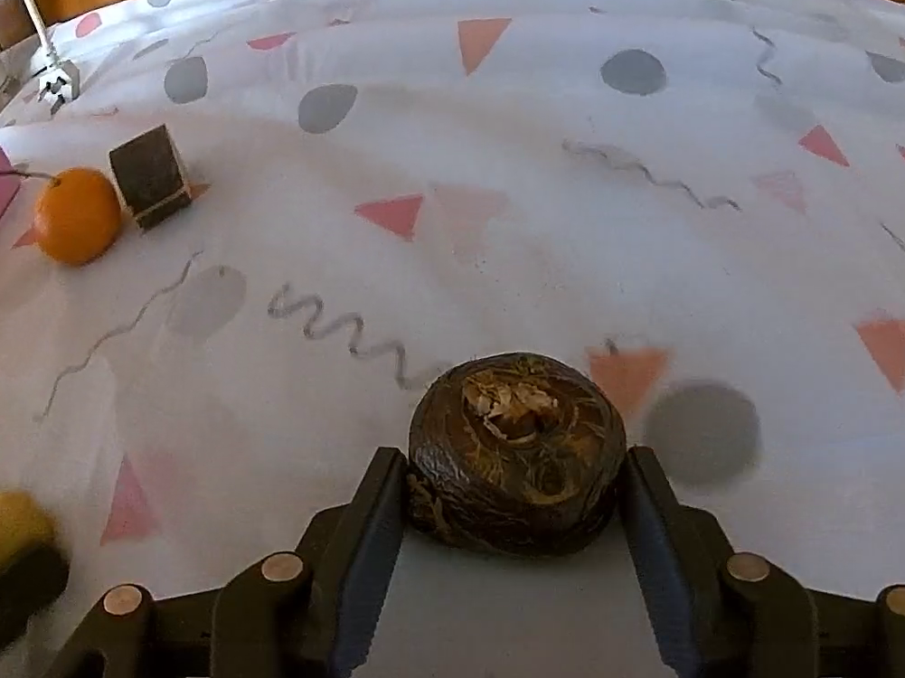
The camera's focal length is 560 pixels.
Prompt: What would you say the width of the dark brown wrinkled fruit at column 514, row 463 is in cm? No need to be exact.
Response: 4 centimetres

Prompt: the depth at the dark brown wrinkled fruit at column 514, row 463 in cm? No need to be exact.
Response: 10 centimetres

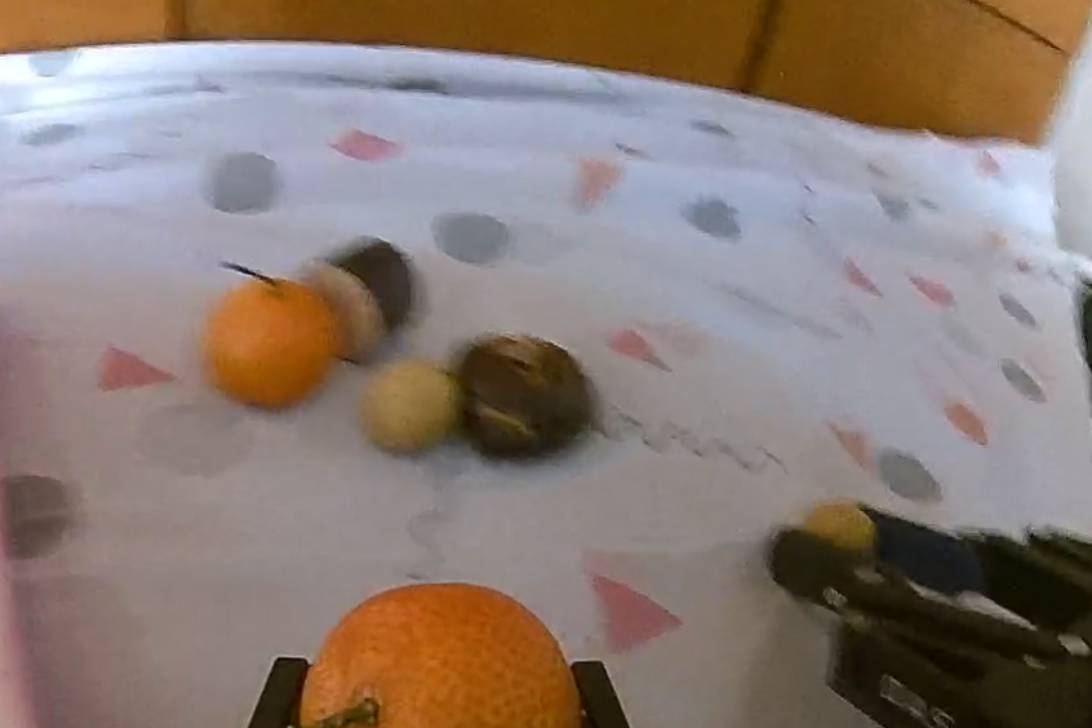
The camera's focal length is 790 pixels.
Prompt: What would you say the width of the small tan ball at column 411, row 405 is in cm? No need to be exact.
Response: 3 centimetres

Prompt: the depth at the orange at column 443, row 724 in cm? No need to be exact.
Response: 9 centimetres

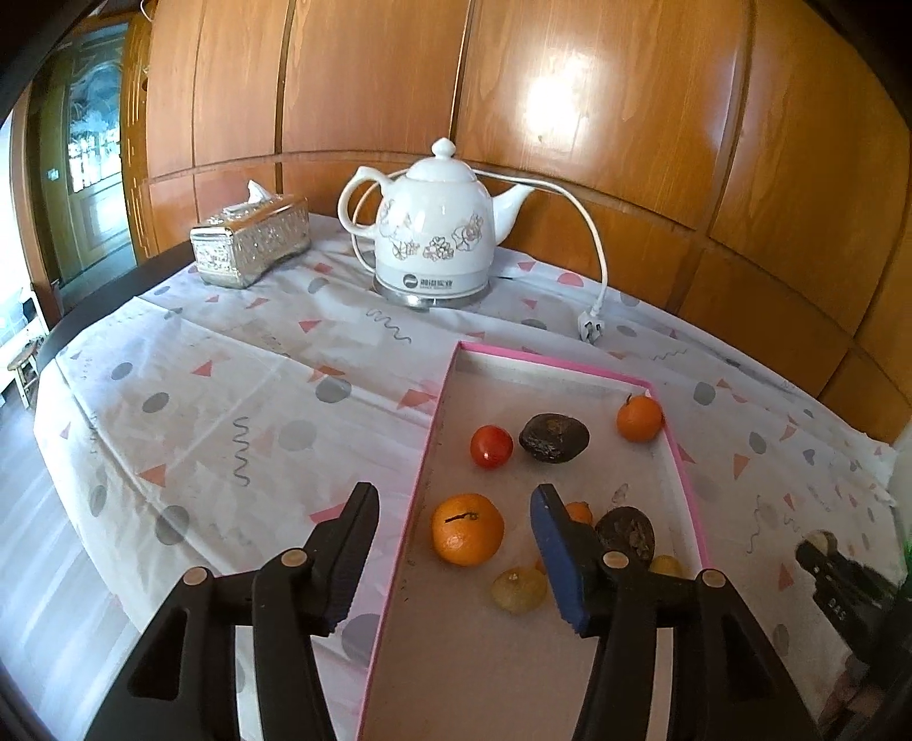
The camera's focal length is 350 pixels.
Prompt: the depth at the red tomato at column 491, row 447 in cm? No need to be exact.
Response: 22 centimetres

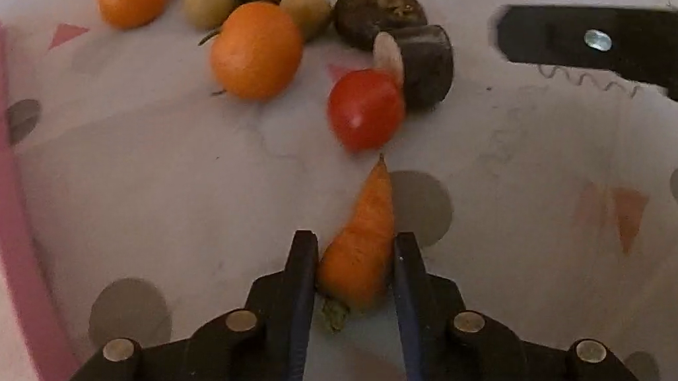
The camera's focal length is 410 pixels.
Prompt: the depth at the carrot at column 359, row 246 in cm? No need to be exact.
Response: 11 centimetres

